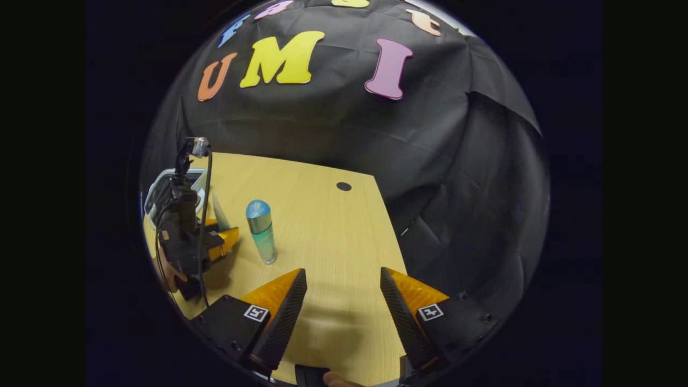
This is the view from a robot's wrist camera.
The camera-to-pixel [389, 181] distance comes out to 76.7 cm.
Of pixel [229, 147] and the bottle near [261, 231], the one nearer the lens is the bottle near [261, 231].
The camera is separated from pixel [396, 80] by 48.1 cm.
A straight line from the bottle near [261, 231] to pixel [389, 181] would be 65.3 cm long.
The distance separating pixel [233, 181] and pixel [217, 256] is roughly 39.5 cm.
